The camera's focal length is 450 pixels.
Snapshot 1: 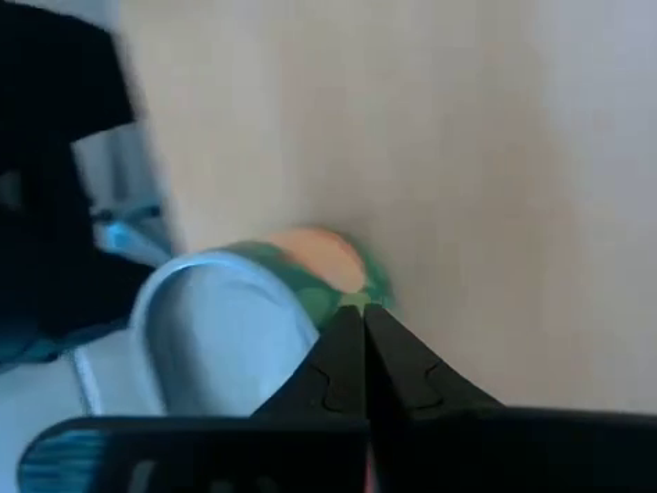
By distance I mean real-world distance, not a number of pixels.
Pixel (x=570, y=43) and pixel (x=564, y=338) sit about 8.1 cm from each other.
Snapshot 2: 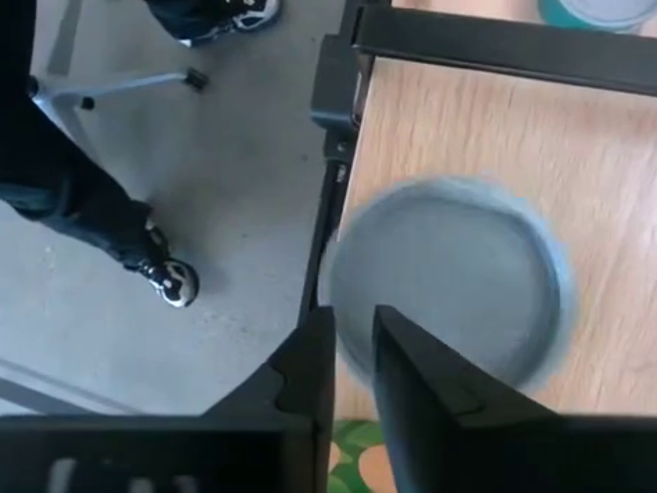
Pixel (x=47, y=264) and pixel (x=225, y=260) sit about 51.2 cm from each other.
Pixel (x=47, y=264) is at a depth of 115.8 cm.
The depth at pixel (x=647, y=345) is 14.0 cm.
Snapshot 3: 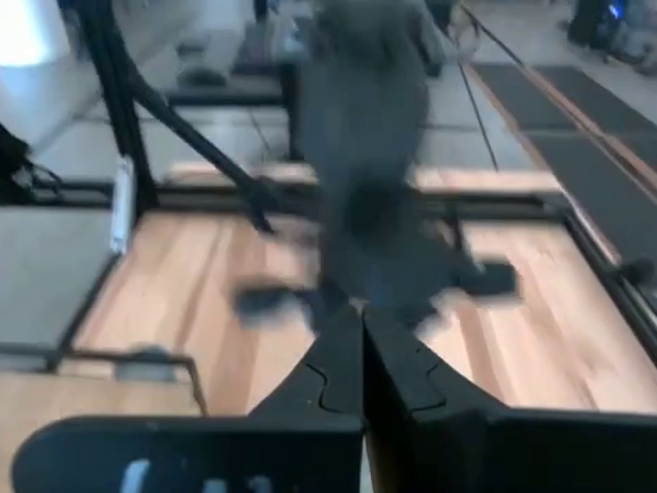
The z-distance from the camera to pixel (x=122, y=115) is 67.4 cm.
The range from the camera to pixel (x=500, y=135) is 331.6 cm.
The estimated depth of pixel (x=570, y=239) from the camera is 76.9 cm.
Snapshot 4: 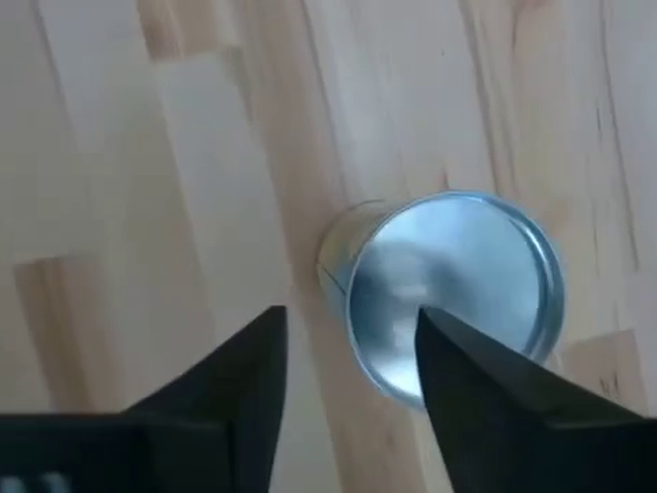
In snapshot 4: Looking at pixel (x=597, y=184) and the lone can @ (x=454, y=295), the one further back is pixel (x=597, y=184).
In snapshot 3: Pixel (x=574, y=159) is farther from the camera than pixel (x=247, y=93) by 188.1 cm.
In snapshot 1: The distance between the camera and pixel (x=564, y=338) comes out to 13.2 cm.
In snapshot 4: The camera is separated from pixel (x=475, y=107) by 23.1 cm.
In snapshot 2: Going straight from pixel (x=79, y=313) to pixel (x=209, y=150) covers 56.9 cm.
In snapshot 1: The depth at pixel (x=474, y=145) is 13.4 cm.
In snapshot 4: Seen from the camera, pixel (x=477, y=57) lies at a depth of 23.0 cm.
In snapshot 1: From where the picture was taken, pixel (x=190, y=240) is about 18.0 cm away.
